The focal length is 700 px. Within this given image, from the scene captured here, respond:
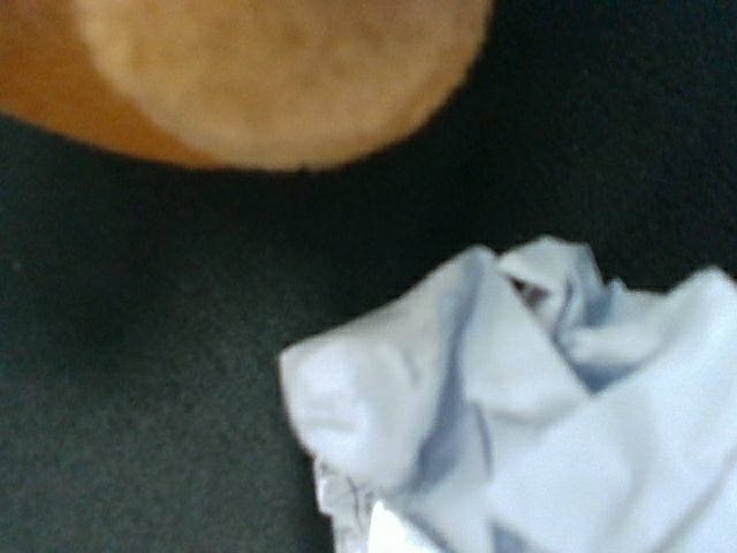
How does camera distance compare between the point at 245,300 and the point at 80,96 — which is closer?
the point at 80,96

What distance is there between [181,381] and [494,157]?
0.059m

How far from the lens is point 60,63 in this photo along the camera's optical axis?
0.245ft

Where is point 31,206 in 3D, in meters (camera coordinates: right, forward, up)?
(-0.052, 0.108, 0.011)

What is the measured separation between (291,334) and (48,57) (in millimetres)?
51

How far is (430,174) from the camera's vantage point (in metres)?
0.107

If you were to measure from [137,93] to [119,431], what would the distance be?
2.95 inches

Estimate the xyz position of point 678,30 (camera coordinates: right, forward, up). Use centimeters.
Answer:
(4.7, 10.7, 3.7)

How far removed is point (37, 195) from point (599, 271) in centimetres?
8.7

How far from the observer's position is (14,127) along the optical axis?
109 mm

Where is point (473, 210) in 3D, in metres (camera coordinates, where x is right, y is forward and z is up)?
(0.016, 0.107, 0.010)

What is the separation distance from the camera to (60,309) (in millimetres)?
108

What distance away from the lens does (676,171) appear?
4.19 inches

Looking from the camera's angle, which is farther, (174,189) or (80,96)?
(174,189)

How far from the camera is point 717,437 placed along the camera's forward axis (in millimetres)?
41

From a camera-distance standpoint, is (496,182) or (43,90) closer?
(43,90)

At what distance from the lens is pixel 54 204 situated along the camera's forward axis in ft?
0.356

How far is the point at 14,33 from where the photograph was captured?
0.231ft

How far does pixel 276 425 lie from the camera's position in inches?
4.21

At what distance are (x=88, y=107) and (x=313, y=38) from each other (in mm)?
49
